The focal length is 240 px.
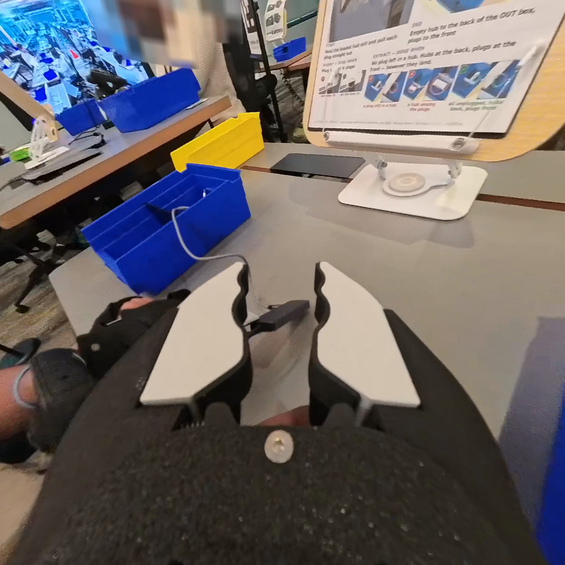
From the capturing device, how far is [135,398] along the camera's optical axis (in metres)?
0.062

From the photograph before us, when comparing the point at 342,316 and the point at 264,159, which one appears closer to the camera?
the point at 342,316

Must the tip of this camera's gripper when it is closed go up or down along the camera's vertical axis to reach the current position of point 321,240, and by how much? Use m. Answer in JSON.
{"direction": "up", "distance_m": 0.066}

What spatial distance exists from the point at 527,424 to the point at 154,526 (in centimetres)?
29.4

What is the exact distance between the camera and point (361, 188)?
49.4 cm

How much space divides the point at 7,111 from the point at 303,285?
441.2 centimetres

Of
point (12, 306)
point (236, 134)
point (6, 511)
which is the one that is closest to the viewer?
point (6, 511)

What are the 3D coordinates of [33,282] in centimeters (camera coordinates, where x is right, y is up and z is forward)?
(-205.6, -0.1, 195.4)

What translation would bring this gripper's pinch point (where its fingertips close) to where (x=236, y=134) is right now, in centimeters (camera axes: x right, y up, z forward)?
(-13.7, 42.8, 55.9)

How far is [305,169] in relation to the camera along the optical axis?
62.3 cm

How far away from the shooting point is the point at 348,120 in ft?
1.212

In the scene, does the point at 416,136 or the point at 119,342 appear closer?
the point at 119,342

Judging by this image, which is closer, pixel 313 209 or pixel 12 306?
pixel 313 209

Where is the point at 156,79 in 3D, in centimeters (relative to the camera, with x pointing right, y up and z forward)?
(-40.5, 65.1, 76.0)

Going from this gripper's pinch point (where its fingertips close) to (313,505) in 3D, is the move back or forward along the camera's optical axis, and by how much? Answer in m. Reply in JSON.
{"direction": "back", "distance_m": 0.102}

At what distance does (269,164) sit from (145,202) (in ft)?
1.197

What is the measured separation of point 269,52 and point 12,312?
3875 millimetres

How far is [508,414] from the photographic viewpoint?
0.688 feet

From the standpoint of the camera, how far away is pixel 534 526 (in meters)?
0.168

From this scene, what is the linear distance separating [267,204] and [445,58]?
14.58 inches

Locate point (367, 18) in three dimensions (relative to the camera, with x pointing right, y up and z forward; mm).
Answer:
(114, 354, 319)

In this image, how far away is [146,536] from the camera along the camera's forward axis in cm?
3.8

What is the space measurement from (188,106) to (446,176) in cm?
90.6

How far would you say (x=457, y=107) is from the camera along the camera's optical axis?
0.277 meters

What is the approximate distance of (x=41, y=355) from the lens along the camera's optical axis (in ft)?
0.572

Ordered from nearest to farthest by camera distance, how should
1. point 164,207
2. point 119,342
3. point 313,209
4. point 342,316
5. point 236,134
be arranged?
point 342,316, point 119,342, point 313,209, point 164,207, point 236,134

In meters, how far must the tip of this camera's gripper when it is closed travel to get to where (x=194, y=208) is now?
0.344
